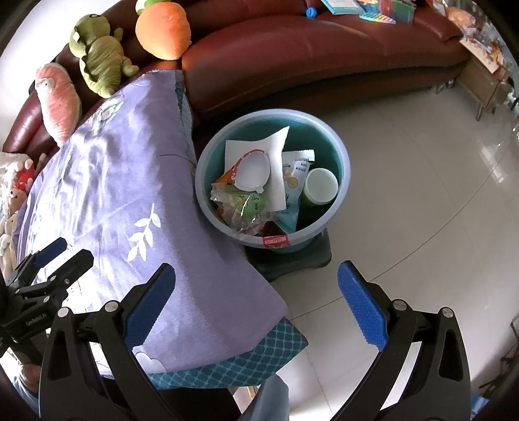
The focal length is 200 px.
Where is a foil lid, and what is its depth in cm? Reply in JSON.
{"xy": [253, 172], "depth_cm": 28.9}
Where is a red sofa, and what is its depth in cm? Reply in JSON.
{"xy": [324, 55], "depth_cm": 45.4}
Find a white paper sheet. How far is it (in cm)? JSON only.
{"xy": [276, 155], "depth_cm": 27.7}
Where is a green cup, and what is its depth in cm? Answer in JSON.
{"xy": [319, 188], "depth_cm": 28.2}
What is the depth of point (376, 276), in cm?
56.4
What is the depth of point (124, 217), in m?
0.230
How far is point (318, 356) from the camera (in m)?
0.513
